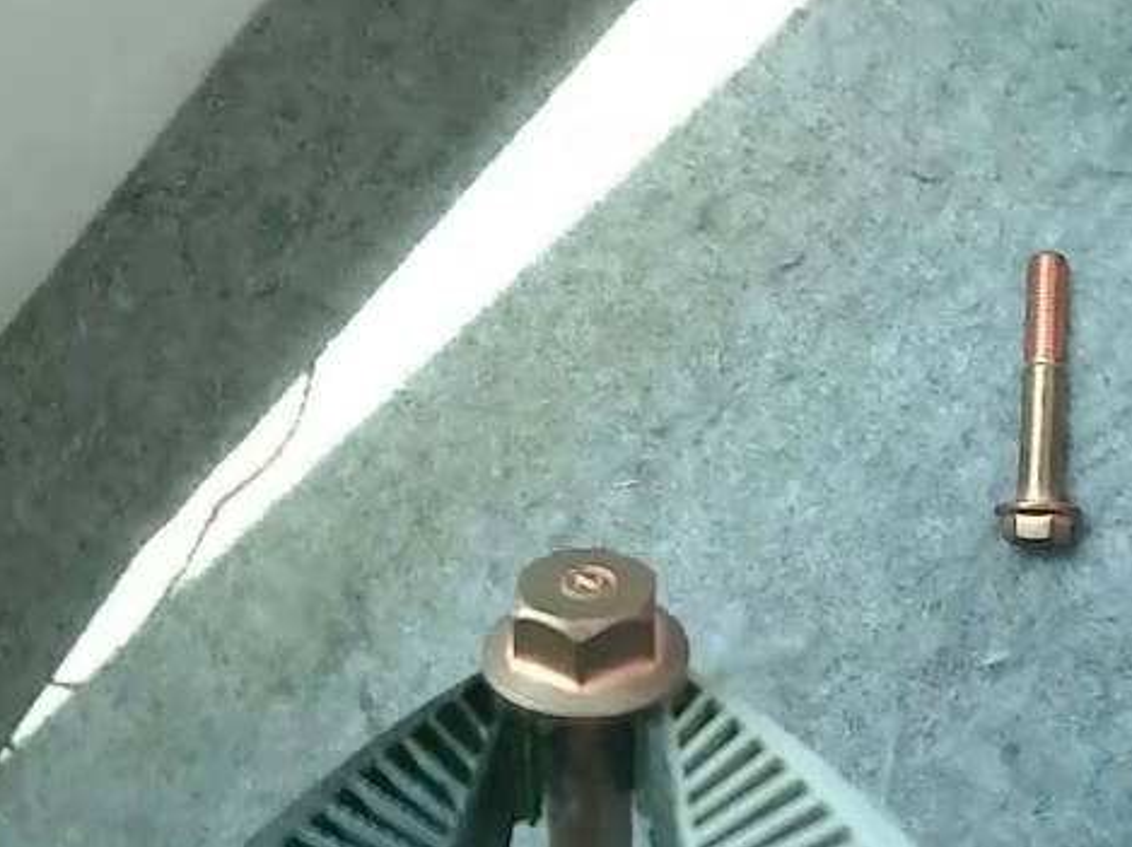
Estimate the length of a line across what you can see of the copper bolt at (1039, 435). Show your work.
True span ~ 7.5 cm
Endpoints: (1039, 254), (1039, 544)
Span in the image = 544 - 254 = 290 px
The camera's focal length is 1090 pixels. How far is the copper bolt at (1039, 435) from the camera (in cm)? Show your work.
Distance = focal length * true span / span in the image = 1090 * 7.5 / 290 = 28.2 cm
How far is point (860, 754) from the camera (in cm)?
29.1
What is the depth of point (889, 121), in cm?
30.1
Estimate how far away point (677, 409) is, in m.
0.316
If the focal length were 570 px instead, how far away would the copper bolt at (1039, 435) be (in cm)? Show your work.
Distance = focal length * true span / span in the image = 570 * 7.5 / 290 = 14.7 cm
